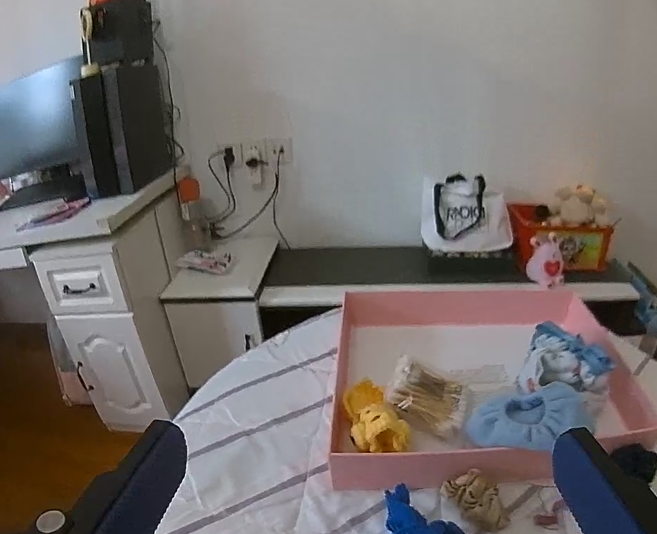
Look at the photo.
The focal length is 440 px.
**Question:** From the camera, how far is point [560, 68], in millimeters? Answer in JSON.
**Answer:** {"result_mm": 1170}

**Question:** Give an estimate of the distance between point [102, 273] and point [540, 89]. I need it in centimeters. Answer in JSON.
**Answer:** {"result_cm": 139.9}

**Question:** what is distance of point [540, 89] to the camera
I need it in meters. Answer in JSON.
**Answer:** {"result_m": 1.214}

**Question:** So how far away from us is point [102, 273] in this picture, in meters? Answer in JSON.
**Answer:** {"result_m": 1.118}

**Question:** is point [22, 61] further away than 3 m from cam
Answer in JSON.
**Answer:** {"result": false}

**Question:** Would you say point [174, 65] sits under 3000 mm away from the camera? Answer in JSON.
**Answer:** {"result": true}

